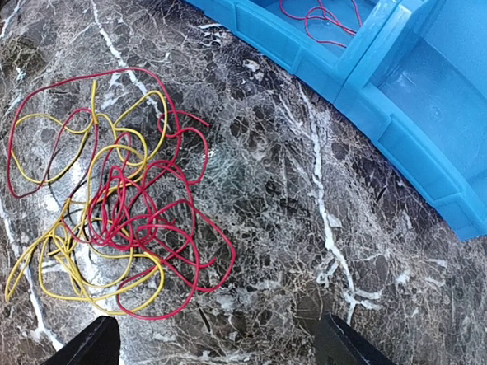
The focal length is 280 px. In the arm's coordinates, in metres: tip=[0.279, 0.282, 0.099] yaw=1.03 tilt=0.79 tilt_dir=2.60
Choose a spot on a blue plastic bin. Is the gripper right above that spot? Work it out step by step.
Blue plastic bin: pixel (252, 14)
Where the gripper would land: (218, 312)
Gap right in the image ≈ 0.029 m
Gap up in the image ≈ 0.217 m
Image right, in the arm's axes = (cos(yaw), sin(yaw)) = (cos(1.03), sin(1.03)) = (0.515, 0.857)
Image up, in the arm's axes = (-sin(yaw), cos(yaw)) = (-0.857, 0.515)
Move = gap right · image right + gap up · image up = 0.029 · (0.515, 0.857) + 0.217 · (-0.857, 0.515) = (-0.171, 0.137) m
Target = tip + move = (0.279, 0.282) + (-0.171, 0.137) = (0.108, 0.419) m
Distance to move = √((-0.171)² + 0.137²) = 0.219 m
Lined up (within 0.02 m)? 0.219 ≥ 0.02, so no
